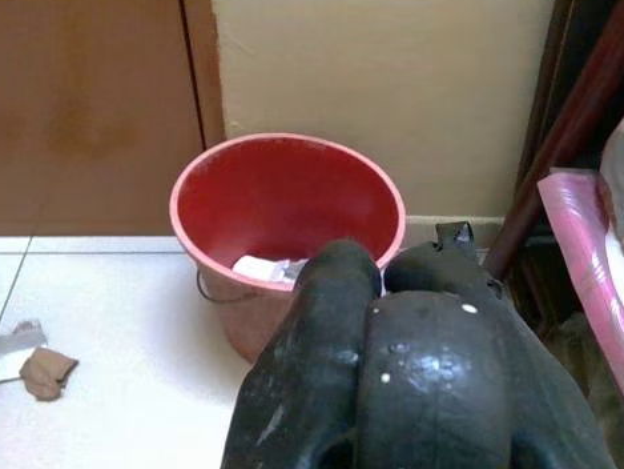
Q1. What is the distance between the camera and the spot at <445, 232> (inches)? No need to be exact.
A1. Roughly 4 in from the viewpoint.

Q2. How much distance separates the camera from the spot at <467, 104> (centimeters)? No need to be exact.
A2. It's roughly 77 cm from the lens.

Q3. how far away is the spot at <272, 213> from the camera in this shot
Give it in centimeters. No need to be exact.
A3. Around 90 cm.

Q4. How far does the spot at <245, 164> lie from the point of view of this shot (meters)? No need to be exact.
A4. Close to 0.82 m.

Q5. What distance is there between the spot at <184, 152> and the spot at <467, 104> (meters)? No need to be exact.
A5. 0.44 m

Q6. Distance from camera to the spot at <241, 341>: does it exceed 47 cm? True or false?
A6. True

